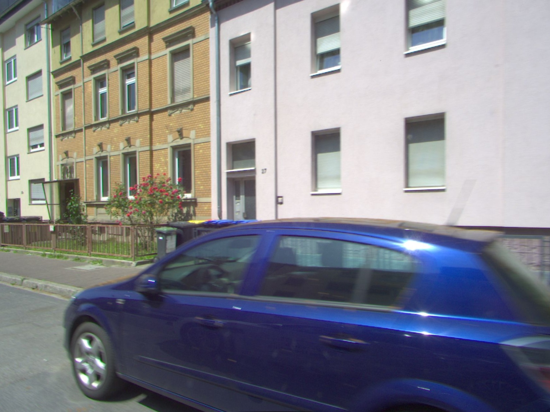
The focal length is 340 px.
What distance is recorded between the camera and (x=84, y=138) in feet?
51.8

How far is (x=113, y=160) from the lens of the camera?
14334 mm

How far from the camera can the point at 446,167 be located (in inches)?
307

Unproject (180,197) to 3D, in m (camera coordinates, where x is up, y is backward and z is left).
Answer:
(0.24, -10.11, 2.82)

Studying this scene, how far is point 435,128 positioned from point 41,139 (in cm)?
1943

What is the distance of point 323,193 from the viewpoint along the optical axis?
29.9ft

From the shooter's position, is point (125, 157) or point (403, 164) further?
point (125, 157)

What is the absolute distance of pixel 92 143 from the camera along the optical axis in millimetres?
15221

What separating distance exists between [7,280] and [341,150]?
343 inches

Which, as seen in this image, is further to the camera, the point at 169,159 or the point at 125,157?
the point at 125,157

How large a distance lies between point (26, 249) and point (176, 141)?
639 centimetres

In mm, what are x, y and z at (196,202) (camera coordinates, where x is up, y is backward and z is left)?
(125, -11748, 2714)

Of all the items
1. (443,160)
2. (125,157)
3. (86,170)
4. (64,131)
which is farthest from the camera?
(64,131)

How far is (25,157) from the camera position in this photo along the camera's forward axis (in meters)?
19.2

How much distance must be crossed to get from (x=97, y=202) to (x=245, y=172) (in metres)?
8.18

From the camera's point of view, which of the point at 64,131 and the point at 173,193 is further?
the point at 64,131

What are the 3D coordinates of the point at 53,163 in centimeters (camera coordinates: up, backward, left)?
(206, -1731, 1130)

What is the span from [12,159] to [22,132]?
98.2 inches

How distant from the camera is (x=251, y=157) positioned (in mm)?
10657

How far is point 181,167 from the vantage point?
507 inches

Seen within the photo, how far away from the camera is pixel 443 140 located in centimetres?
781

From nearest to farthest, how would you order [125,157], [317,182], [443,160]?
1. [443,160]
2. [317,182]
3. [125,157]

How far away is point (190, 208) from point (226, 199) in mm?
1814
